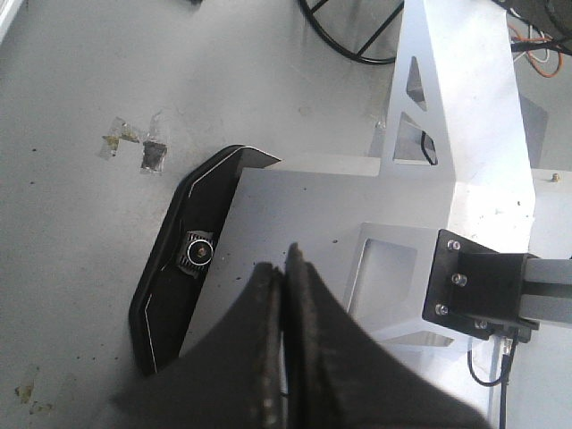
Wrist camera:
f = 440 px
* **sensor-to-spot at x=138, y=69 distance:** 980 mm
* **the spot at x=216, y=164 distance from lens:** 913 mm
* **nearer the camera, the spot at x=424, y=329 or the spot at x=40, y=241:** the spot at x=424, y=329
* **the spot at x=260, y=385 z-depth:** 67 mm
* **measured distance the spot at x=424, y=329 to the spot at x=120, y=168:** 774 mm
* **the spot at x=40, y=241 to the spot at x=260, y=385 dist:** 933 mm
